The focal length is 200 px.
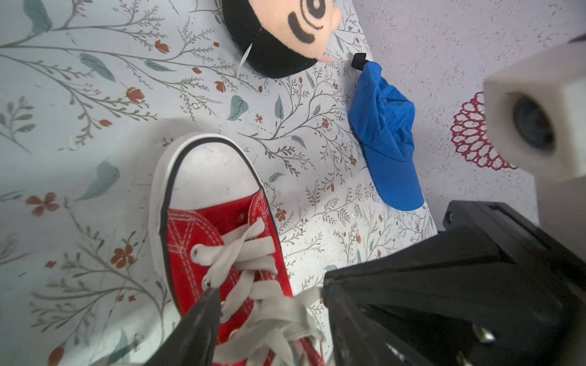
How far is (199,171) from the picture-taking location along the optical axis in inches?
5.04

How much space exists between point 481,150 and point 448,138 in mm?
68

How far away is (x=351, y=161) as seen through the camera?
334mm

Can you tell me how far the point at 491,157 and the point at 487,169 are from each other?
0.088 feet

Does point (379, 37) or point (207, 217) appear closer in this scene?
point (207, 217)

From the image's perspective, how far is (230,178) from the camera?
140mm

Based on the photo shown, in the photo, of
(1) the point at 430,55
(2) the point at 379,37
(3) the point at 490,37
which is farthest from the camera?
(2) the point at 379,37

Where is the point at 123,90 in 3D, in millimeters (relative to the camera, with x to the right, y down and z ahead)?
(-114, -63, 151)

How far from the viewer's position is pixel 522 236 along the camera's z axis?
0.291 feet

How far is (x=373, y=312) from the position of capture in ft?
0.329

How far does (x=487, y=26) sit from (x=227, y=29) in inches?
21.06

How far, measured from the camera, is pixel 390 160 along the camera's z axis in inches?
14.47

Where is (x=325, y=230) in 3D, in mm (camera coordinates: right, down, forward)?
(58, 57, 253)

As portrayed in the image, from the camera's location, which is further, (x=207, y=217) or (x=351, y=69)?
(x=351, y=69)

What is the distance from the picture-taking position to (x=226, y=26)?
0.712ft

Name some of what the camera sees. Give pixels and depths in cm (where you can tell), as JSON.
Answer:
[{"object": "white laces", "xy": [253, 253]}, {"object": "blue cap", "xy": [387, 136], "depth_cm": 34.5}]

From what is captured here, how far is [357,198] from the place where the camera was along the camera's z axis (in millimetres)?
319

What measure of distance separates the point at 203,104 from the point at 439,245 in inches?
7.80
